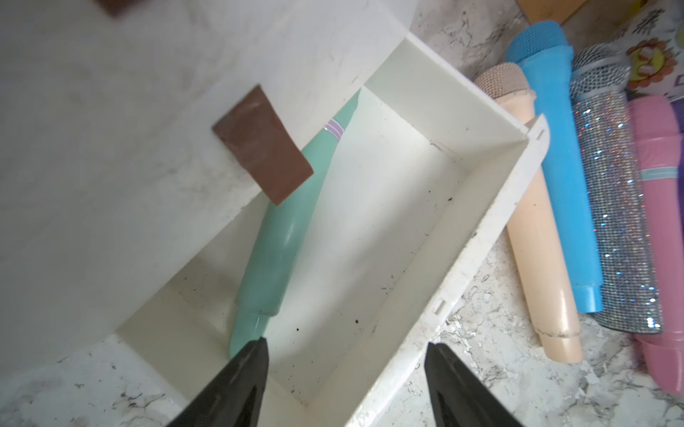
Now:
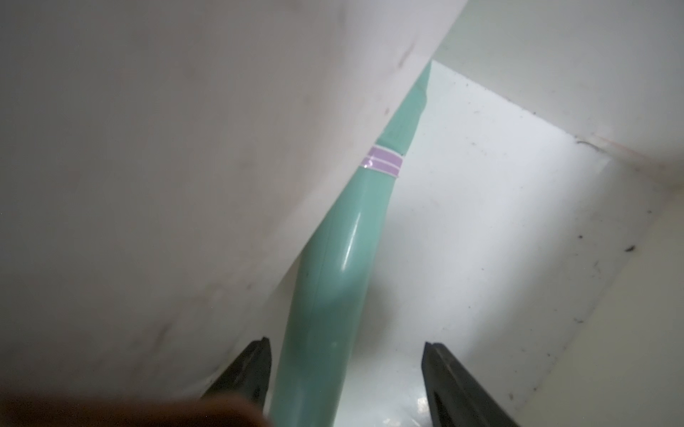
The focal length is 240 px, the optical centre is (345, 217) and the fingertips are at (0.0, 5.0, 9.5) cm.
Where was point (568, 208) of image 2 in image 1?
[424, 176]
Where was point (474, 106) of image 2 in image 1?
[384, 116]
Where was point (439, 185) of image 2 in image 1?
[362, 154]
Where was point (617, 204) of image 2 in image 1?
[445, 177]
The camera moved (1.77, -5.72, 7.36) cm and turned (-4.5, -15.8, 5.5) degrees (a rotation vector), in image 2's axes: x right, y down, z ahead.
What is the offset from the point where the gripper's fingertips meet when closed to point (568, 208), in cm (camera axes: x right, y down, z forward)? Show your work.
In image 1: (424, 176)
Lens distortion: small
Corrected for the turn = (424, 176) rotated by (4.5, 15.8, -5.5) degrees = (503, 137)
Shift in y = 137 - 208 = -71 px
Pixels from centre = 137 - 217 = -80 px
Depth = (focal length * move down - pixels from centre * move ahead) / shift = (240 * (-5.72) - (-80) * 7.36) / (-71) = (-1372.8 - (-588.8)) / (-71) = -784 / (-71) = 11.0 cm
Right of the camera = (x - centre x) * depth / focal length = (568 - 345) * 11.0 / 240 = 10.2 cm
Down from the camera = (y - centre y) * depth / focal length = (208 - 217) * 11.0 / 240 = -0.4 cm
From the fingertips = (right, down, depth) - fingertips = (10.2, -0.4, 11.0) - (0.0, 5.0, 9.5) = (10.2, -5.4, 1.5) cm
Between the fingers? no
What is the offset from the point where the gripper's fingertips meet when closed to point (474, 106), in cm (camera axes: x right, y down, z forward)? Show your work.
In image 1: (384, 116)
Lens distortion: small, but non-square pixels can throw off triangulation
Depth ≈ 12.8 cm
Right of the camera ≈ 6.9 cm
Down from the camera ≈ -5.6 cm
From the fingertips = (right, down, depth) - fingertips = (6.9, -5.6, 12.8) - (0.0, 5.0, 9.5) = (6.9, -10.6, 3.3) cm
Between the fingers? no
